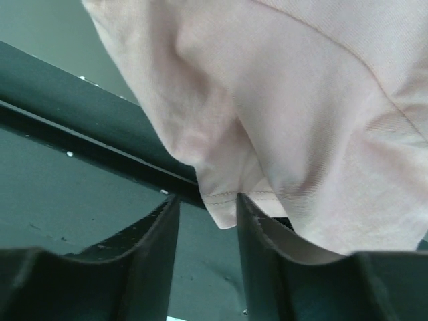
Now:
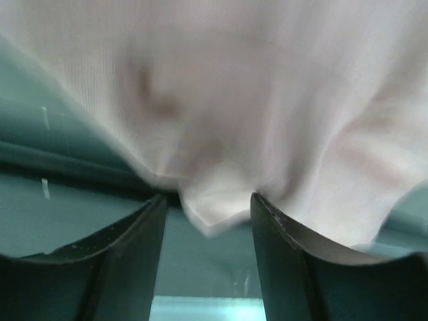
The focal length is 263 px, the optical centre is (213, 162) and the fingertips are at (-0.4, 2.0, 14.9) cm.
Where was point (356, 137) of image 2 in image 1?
[383, 130]
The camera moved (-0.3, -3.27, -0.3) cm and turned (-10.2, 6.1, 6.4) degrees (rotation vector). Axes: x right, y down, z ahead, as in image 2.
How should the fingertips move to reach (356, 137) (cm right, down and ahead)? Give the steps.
In image 1: (383, 130)
Lens distortion: small
Without the rotation = (383, 130) rotated by (10.2, -6.1, -6.4) degrees = (345, 67)
Shift in y = 67 - 137 = -70 px
Pixels from centre = 67 - 162 = -95 px
Depth = (focal length * move down - pixels from centre * move ahead) / shift = (263 * (-3.27) - (-95) * (-0.3)) / (-70) = (-860.01 - 28.5) / (-70) = -888.51 / (-70) = 12.7 cm
Right of the camera = (x - centre x) * depth / focal length = (356 - 213) * 12.7 / 263 = 6.9 cm
Down from the camera = (y - centre y) * depth / focal length = (137 - 162) * 12.7 / 263 = -1.2 cm
From the fingertips = (right, down, depth) - fingertips = (6.9, -1.2, 12.7) - (-0.4, 2.0, 14.9) = (7.3, -3.2, -2.2) cm
Is that point where the fingertips would close? no
